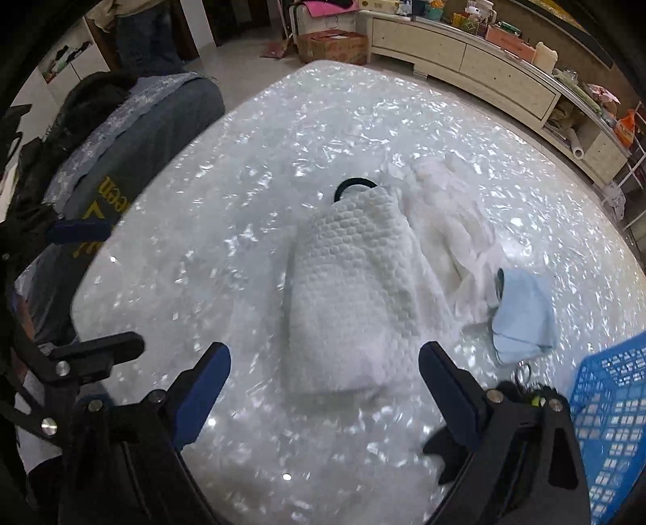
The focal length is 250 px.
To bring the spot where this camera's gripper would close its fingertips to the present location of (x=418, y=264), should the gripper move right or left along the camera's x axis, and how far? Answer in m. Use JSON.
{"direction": "right", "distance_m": 0.054}

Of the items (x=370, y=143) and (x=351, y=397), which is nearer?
(x=351, y=397)

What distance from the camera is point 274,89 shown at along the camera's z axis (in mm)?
284

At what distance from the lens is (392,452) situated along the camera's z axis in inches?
5.16

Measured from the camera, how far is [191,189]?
0.222m

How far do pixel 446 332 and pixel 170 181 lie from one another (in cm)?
30.1

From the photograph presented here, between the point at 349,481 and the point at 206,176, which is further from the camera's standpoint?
the point at 206,176

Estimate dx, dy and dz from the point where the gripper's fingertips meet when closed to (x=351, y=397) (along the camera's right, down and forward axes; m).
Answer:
(0.017, 0.044, 0.019)

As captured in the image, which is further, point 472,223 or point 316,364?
point 472,223

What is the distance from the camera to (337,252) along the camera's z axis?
14.8 cm

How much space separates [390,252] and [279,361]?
0.334 feet

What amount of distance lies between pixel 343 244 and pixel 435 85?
1.469 meters

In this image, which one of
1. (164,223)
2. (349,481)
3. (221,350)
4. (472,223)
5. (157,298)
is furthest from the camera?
(164,223)

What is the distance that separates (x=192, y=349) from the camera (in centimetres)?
16.5

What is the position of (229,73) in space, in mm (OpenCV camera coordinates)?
(-668, -1432, 1220)

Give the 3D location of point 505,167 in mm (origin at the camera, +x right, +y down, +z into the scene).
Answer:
(216, -128, 214)

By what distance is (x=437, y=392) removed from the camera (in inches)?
3.23

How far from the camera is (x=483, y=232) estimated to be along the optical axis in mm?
154

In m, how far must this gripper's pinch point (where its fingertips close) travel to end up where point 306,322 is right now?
0.018

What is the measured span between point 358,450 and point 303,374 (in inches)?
2.75

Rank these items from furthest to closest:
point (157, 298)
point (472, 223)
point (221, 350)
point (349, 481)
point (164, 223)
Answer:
point (164, 223) > point (157, 298) > point (472, 223) > point (349, 481) > point (221, 350)

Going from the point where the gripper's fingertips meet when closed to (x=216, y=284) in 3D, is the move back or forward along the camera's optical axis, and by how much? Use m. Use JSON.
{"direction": "forward", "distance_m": 0.053}

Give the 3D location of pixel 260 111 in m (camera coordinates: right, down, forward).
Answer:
(-0.083, -0.212, 0.263)

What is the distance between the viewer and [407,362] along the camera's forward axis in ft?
0.409

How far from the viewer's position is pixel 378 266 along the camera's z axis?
0.463 ft

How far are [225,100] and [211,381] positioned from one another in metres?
1.493
